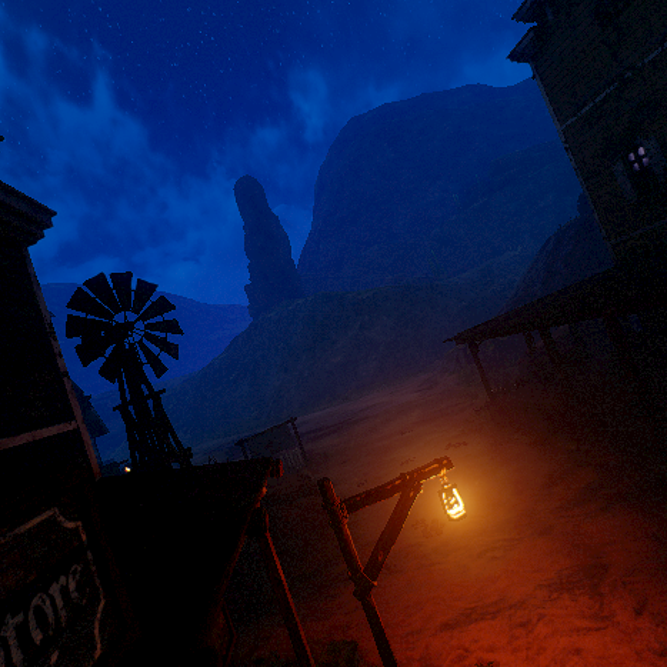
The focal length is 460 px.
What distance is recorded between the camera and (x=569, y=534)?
29.7ft

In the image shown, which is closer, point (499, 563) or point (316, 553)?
point (499, 563)

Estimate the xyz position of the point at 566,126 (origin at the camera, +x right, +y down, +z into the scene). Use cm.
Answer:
(738, -662, 1495)

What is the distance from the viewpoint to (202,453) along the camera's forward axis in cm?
4328

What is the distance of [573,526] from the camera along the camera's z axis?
928 cm

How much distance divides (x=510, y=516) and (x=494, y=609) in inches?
125

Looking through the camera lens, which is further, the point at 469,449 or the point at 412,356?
the point at 412,356

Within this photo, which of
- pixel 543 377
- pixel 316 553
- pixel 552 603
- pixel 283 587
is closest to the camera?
pixel 283 587

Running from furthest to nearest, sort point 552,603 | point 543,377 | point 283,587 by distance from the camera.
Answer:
point 543,377
point 552,603
point 283,587

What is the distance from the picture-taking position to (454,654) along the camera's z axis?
6947 millimetres

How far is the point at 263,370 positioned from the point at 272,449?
41.6 m

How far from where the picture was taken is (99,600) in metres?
1.99

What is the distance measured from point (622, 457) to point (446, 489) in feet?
26.4

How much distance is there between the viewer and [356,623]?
27.8ft

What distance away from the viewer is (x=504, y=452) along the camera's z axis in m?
14.7

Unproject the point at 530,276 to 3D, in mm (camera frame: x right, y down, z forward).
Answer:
(15731, -4620, 37732)

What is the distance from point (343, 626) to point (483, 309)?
151ft

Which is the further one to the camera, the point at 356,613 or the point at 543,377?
the point at 543,377

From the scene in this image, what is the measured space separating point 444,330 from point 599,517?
3948 centimetres

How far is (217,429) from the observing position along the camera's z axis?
6044 centimetres

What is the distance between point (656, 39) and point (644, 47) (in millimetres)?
318

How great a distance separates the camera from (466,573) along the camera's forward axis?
29.3 feet

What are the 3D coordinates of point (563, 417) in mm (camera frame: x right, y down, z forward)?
(6666, 2449, 13847)
